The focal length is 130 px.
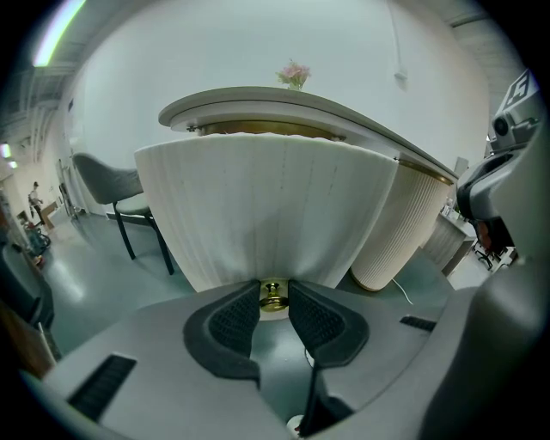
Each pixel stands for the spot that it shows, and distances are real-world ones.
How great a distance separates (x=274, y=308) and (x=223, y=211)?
0.289 ft

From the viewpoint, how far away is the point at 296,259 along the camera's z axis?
9.5 cm

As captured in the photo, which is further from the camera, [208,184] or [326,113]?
[326,113]

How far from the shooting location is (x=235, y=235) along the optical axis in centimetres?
8.4

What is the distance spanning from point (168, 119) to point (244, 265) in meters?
0.284

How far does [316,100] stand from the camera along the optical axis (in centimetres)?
12.7

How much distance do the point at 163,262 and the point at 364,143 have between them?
4.163 feet

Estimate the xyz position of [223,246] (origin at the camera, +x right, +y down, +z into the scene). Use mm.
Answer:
(-36, 21, 89)

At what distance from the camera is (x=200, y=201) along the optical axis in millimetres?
73

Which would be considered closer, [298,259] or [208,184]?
[208,184]

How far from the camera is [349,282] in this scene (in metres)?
0.755

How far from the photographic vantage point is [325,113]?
0.149 metres

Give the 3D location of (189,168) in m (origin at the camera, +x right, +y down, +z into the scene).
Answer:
(-0.048, -0.028, 0.063)

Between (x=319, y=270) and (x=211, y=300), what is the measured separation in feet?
0.276

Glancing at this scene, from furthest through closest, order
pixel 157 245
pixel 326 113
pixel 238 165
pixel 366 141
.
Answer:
pixel 157 245 > pixel 366 141 > pixel 326 113 > pixel 238 165

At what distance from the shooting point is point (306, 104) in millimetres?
135

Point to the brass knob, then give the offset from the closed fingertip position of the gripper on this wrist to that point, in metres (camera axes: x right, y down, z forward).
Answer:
[273, 296], offset (-0.009, 0.012, -0.012)

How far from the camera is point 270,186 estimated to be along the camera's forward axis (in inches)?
2.74
